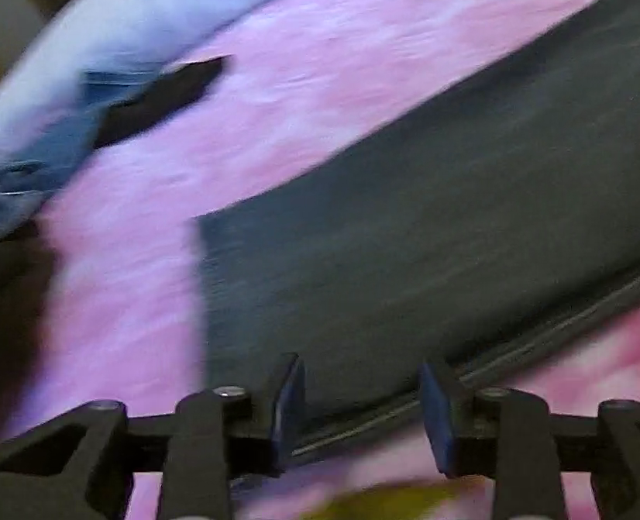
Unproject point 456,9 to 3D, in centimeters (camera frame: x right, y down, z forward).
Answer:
(10.9, -20.3, 42.2)

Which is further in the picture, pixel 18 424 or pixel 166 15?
pixel 166 15

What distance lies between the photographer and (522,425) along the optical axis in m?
0.08

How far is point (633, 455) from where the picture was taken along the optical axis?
0.07 m

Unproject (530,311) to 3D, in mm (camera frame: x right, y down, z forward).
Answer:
(69, 17, 180)

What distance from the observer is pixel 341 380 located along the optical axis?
0.19 meters

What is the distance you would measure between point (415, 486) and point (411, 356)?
4.5cm

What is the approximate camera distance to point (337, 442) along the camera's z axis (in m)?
0.18

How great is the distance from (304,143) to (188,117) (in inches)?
8.56

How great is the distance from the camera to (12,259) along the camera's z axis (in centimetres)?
35.0

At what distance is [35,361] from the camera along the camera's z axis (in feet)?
1.12

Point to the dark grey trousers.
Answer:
[568, 150]

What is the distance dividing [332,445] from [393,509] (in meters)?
0.03

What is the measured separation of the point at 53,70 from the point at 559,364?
0.80 m

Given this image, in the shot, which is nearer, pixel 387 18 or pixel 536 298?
pixel 536 298

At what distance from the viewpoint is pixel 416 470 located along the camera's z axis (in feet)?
0.54

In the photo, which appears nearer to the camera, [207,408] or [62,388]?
[207,408]

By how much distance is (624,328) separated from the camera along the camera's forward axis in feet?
0.54
